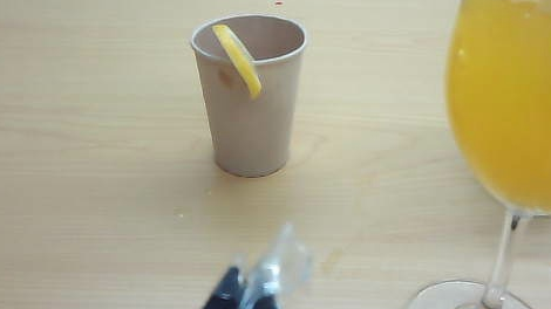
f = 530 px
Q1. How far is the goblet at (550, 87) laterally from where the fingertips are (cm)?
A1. 8.2 cm right, approximately.

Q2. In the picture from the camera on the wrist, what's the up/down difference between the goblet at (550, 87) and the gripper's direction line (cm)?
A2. Go 0.2 cm up.

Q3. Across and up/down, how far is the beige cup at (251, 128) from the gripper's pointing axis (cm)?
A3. Move the gripper 2.1 cm left and 11.1 cm down.

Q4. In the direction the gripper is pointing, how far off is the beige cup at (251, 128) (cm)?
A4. Around 21.2 cm forward.

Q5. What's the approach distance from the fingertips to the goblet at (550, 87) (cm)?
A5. About 6.9 cm along the axis.

